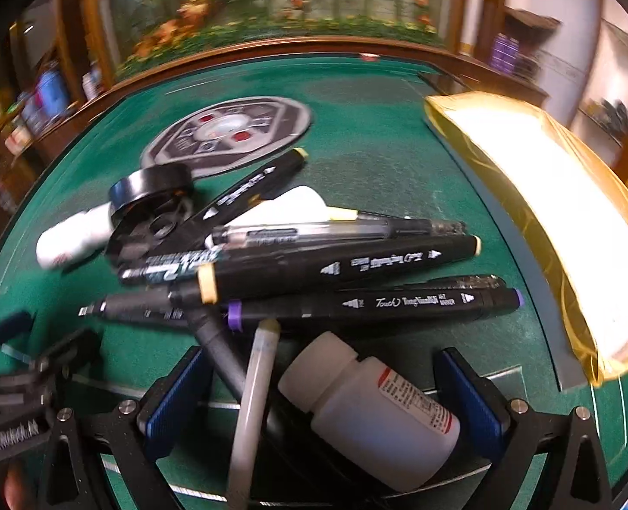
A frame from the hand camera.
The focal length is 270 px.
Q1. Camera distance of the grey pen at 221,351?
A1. ~0.089 metres

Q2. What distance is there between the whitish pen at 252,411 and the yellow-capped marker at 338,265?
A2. ~0.060 metres

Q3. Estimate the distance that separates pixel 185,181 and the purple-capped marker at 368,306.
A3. ~0.129 metres

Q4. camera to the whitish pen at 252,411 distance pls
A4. ~0.076 metres

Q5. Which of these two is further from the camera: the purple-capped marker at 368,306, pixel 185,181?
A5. pixel 185,181

